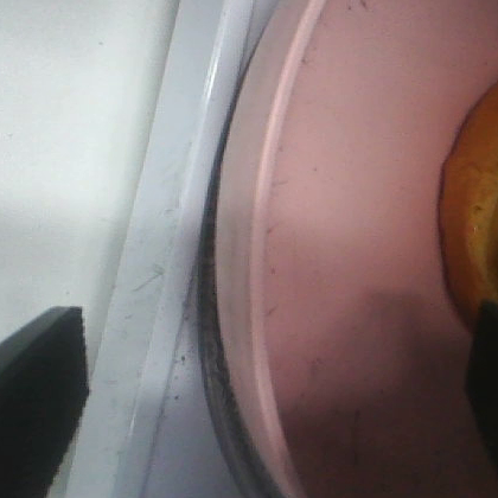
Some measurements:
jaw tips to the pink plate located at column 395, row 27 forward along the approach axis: 9 centimeters.
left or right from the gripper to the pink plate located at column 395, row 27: Right.
